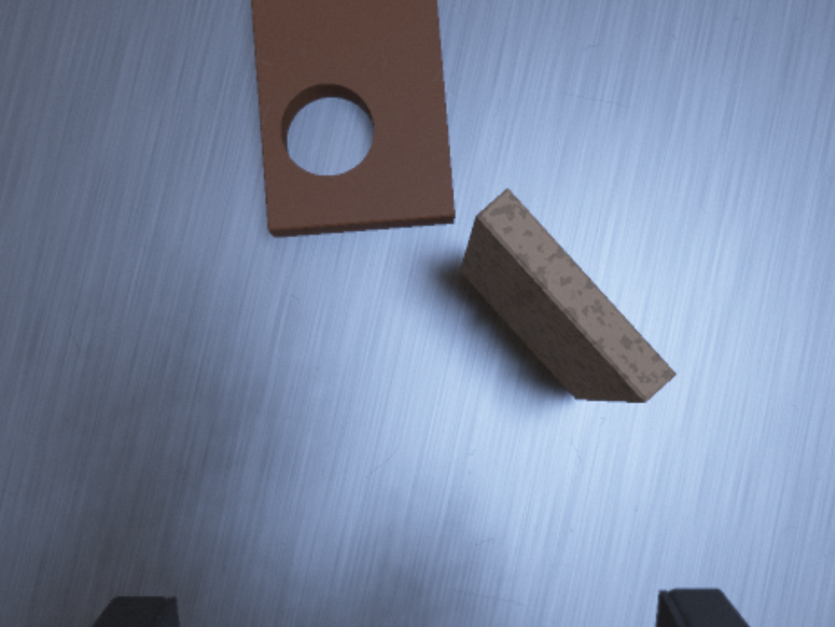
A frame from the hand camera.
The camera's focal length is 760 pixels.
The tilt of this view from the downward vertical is 6 deg.
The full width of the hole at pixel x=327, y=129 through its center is 28 mm.
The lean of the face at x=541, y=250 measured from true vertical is 90 deg.
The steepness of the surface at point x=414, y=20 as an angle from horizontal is 0 deg.
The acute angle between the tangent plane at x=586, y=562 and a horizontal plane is 0 deg.
